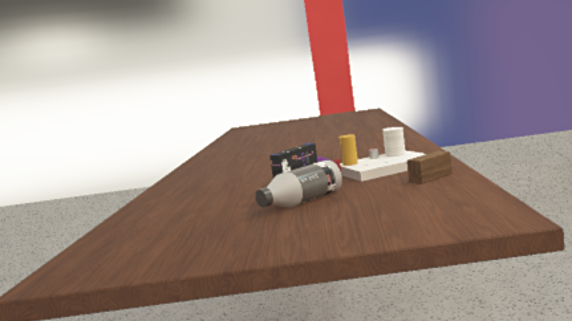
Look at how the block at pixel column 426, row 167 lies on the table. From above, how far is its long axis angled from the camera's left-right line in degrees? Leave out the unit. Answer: 35
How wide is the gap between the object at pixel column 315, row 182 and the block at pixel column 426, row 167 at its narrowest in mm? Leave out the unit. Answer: 119
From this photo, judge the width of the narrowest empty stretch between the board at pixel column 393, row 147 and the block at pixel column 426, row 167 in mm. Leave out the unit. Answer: 73
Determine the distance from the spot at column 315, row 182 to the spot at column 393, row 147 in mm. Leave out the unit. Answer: 281
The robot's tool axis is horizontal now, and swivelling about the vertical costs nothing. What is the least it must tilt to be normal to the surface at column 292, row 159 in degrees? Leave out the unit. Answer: 1
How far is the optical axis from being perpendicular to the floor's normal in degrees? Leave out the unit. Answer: 9
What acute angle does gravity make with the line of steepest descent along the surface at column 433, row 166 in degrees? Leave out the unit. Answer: 0
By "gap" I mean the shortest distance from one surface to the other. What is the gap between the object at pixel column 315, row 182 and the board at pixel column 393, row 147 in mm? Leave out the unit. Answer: 82
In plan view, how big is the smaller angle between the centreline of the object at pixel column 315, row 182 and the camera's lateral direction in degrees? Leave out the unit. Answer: 40
